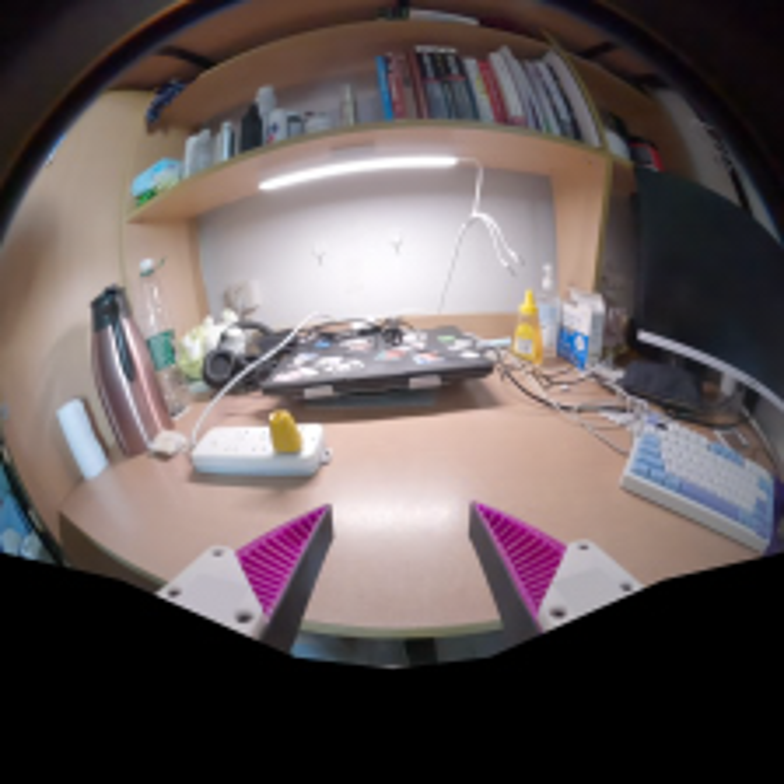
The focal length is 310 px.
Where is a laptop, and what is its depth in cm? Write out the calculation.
Position in the image: (320, 365)
Endpoints: (269, 371), (486, 353)
Apparent size = √((486 − 269)² + (371 − 353)²) = 218 px
True size ≈ 36.5 cm
Depth = focal length × true size ÷ apparent size = 310 × 36.5 ÷ 218 = 51.9 cm
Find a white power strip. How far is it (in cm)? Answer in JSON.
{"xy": [225, 449], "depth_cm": 33.9}
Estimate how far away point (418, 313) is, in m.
0.870
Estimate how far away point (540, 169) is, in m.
0.521
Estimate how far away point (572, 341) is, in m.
0.574
